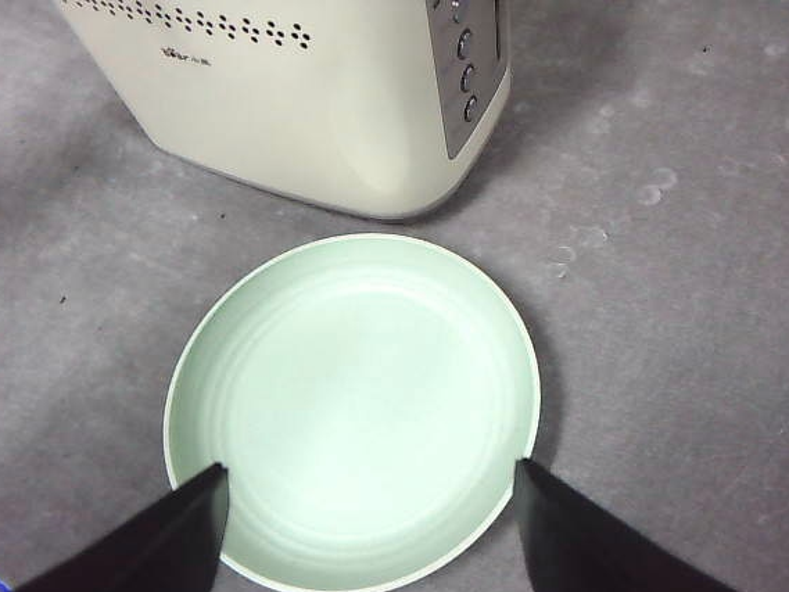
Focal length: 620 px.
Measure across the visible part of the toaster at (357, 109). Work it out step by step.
True size: about 24.5 cm
Edge pixels: (129, 109), (502, 109)
Apparent size = 502 - 129 = 373 px
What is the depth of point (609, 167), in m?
0.39
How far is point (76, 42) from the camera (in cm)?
57.7
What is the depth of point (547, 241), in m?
0.38
